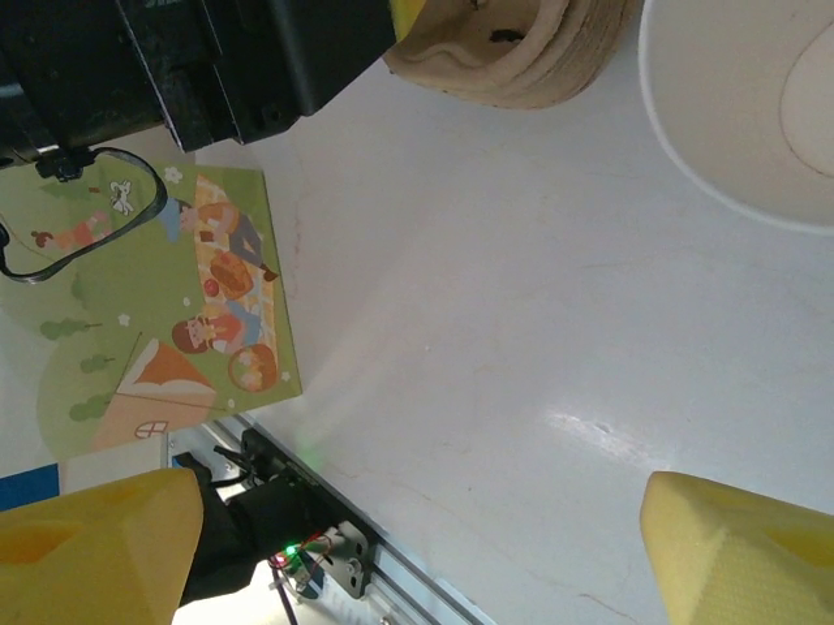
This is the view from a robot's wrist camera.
find the forward offset of the picnic-print card from the fingertips along the tool axis
Give it in centimetres.
26.5 cm
How far to the side of the end effector does the picnic-print card lie (centimetres)?
19.7 cm to the left
